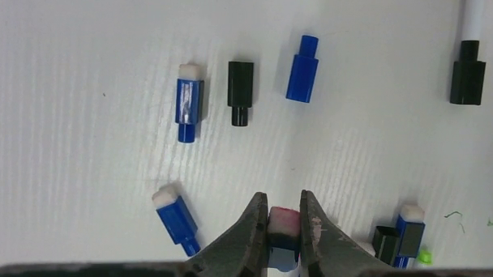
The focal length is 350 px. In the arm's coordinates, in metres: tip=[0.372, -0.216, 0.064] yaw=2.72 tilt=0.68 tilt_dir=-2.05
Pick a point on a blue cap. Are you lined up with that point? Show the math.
Blue cap: pixel (304, 69)
Where the gripper would land if lowered straight down: (281, 168)
Error right in the image ≈ 0.012 m
Error up in the image ≈ 0.055 m
Image right, in the arm's axes = (cos(yaw), sin(yaw)) = (cos(2.72), sin(2.72)) = (-0.912, 0.409)
Image up, in the arm's axes = (-sin(yaw), cos(yaw)) = (-0.409, -0.912)
Move = error right * image right + error up * image up = 0.012 * (-0.912, 0.409) + 0.055 * (-0.409, -0.912) = (-0.033, -0.045) m
Goal = tip + move = (0.372, -0.216) + (-0.033, -0.045) = (0.339, -0.261) m
Distance to move = sqrt((-0.033)^2 + (-0.045)^2) = 0.056 m
Lined up (within 0.02 m)? 0.056 >= 0.02, so no
